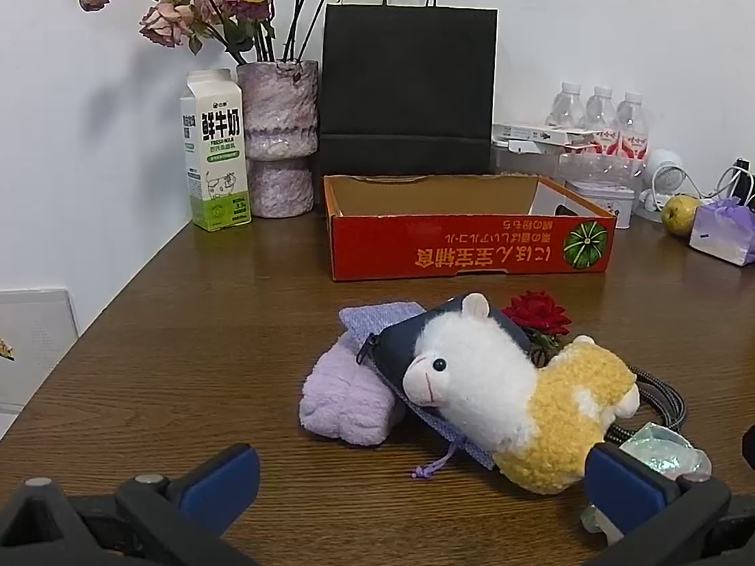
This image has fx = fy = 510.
When you look at this photo, can you tell me which of the two, the milk carton at <218, 200> or the lilac fluffy cloth, is positioned farther away from the camera that took it?
the milk carton

The lilac fluffy cloth — how wide is it in reality? No need to be exact.
approx. 6 cm

What's the as-the-crow-flies distance from the milk carton at <218, 200> to the plush alpaca at <537, 420>? No need to be exact.
approx. 59 cm

Quick check: how far is the lilac fluffy cloth at <348, 404> from the red box at <434, 225>? No need to be exact.
approx. 28 cm

